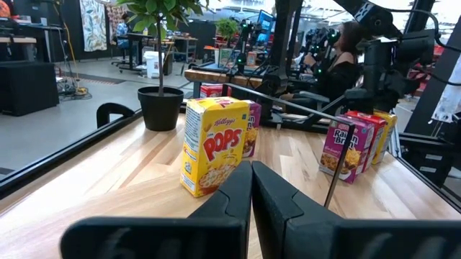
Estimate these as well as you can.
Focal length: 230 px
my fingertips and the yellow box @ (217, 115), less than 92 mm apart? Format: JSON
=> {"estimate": false}
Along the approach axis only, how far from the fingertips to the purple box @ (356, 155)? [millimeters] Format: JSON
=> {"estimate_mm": 326}
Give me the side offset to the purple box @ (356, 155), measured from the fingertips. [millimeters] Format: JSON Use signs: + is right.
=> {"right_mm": 238}
